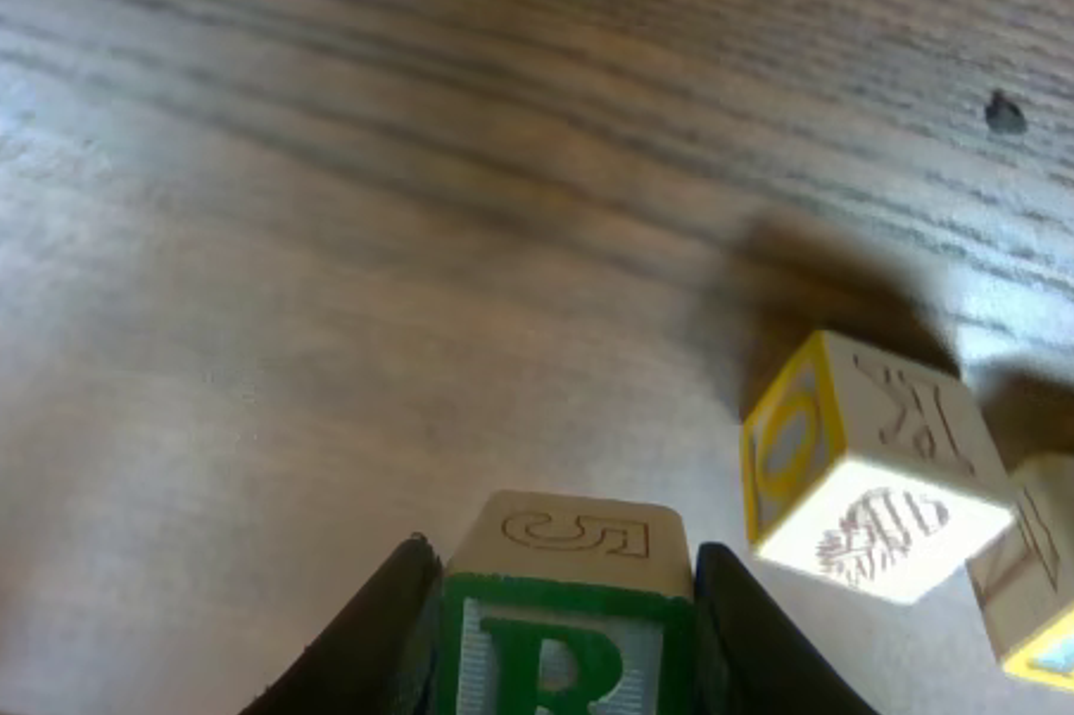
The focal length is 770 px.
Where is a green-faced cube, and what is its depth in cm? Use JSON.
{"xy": [571, 585], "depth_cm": 7.7}
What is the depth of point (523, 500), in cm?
9.8
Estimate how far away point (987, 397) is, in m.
0.14
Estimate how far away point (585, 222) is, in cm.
12.7
